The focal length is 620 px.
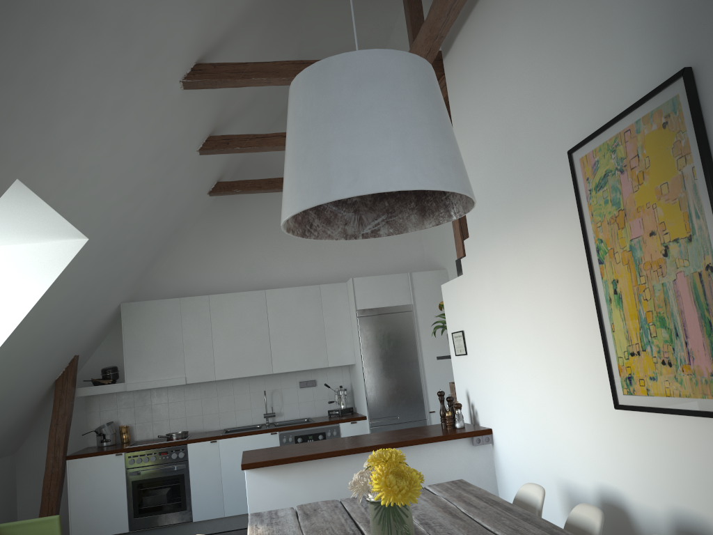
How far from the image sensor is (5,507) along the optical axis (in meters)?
6.09

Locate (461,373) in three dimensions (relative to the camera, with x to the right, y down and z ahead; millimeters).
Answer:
(801, 806, 4688)

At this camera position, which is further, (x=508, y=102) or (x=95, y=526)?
(x=95, y=526)

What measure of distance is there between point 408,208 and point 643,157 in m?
0.91

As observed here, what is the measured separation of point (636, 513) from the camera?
2.65 meters

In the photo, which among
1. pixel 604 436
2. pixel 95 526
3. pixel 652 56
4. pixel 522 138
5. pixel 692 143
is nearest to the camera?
pixel 692 143

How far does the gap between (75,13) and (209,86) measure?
162cm

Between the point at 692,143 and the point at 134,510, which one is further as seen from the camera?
the point at 134,510

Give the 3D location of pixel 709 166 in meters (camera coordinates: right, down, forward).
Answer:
(1.16, -0.33, 2.04)

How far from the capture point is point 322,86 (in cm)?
203

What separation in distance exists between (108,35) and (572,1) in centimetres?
224

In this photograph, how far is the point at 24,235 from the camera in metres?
4.26

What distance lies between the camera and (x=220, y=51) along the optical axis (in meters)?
4.55

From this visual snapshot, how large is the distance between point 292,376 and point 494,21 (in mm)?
4630

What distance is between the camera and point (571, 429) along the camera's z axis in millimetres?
3132

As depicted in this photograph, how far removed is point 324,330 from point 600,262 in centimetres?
435

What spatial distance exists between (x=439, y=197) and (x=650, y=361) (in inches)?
41.2

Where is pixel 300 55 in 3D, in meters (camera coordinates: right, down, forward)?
(-0.60, -2.27, 6.61)

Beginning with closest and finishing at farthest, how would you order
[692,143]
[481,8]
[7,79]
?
[692,143]
[7,79]
[481,8]

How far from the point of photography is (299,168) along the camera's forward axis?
203 cm

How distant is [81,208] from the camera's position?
4103 mm

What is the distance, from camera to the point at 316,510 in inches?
117

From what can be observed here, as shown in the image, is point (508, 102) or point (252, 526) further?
point (508, 102)
